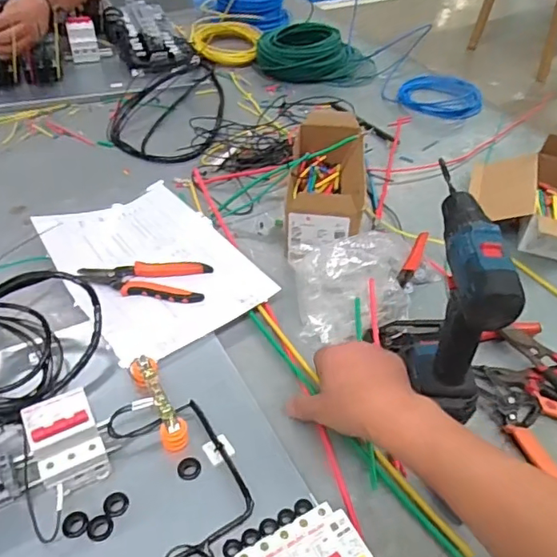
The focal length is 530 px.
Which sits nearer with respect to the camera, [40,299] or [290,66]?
[40,299]

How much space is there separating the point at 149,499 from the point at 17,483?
0.118m

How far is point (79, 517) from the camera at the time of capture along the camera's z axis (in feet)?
1.536

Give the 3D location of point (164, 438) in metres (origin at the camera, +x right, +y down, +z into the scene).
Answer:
(-0.109, 0.154, 0.505)

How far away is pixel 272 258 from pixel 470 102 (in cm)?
63.5

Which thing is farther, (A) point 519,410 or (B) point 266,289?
(B) point 266,289

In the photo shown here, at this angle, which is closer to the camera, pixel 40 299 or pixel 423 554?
pixel 423 554

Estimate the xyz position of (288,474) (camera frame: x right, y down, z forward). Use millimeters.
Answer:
(10, 190, 508)

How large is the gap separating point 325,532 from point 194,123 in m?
0.727

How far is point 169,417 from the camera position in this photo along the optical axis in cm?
50.3

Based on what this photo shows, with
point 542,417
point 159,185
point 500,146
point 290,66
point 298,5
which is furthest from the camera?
point 298,5

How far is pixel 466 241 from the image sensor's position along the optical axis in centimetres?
45.9

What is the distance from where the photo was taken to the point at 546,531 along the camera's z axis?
1.159 feet

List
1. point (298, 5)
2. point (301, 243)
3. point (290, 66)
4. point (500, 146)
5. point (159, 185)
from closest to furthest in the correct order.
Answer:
point (301, 243) < point (159, 185) < point (500, 146) < point (290, 66) < point (298, 5)

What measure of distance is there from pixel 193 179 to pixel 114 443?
0.444 meters

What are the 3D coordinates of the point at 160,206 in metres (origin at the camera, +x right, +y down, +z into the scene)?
(-0.176, -0.107, 0.784)

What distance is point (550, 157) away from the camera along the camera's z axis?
0.835 metres

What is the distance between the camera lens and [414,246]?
2.404ft

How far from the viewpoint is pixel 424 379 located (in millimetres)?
546

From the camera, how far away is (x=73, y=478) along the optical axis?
0.471 metres

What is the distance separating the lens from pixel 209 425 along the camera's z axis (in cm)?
52.8

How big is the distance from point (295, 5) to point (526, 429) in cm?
125.5

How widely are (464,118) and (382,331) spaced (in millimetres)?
647
